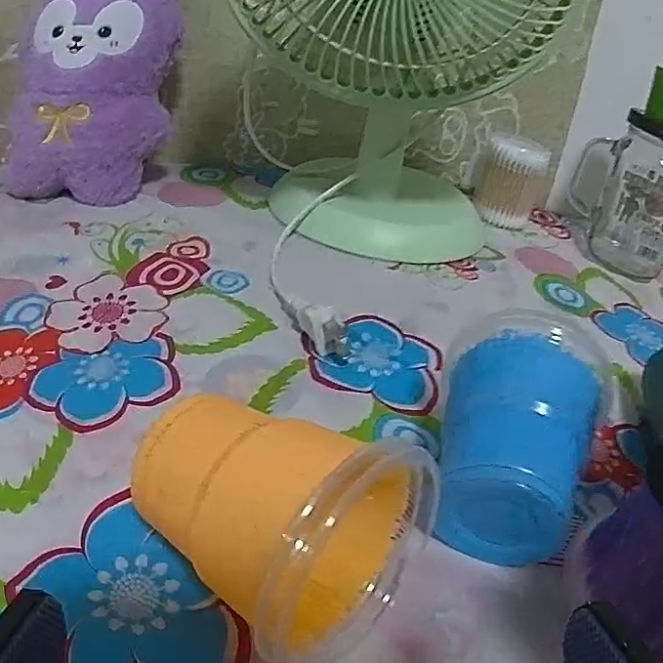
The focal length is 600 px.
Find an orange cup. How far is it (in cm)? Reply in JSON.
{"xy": [272, 513], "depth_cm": 15.2}
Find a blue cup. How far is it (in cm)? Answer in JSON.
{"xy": [519, 445], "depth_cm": 19.9}
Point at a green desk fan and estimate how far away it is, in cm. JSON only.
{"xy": [392, 26], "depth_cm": 27.3}
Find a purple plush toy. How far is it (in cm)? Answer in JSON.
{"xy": [96, 74], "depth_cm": 36.7}
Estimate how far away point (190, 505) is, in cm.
17.2
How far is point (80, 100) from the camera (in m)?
0.374
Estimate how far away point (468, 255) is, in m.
0.431
